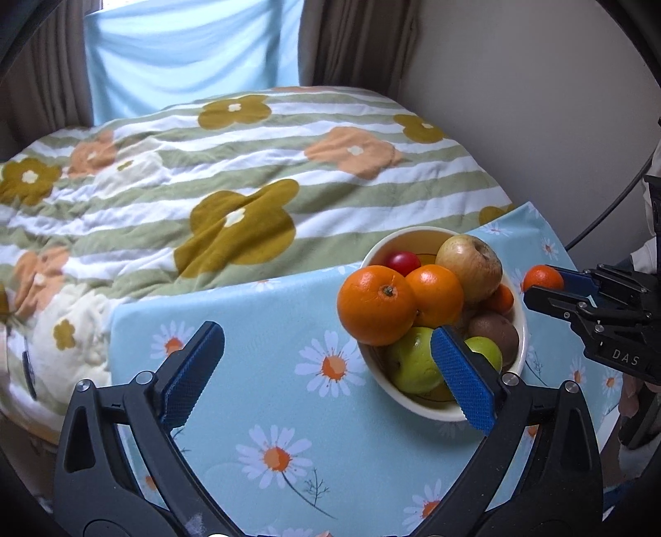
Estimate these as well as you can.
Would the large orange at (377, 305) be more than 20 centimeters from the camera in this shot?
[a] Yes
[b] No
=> [b] No
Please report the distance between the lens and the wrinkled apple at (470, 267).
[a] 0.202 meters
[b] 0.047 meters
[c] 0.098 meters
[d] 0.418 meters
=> [a] 0.202 meters
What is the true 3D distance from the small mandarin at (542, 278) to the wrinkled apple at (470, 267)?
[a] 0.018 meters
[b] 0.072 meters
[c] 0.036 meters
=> [b] 0.072 meters
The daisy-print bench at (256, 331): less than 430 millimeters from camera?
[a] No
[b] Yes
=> [b] Yes
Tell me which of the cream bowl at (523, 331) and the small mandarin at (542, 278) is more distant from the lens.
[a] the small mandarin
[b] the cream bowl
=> [b] the cream bowl
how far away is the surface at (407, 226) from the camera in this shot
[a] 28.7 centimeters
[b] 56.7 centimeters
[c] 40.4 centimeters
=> [b] 56.7 centimeters
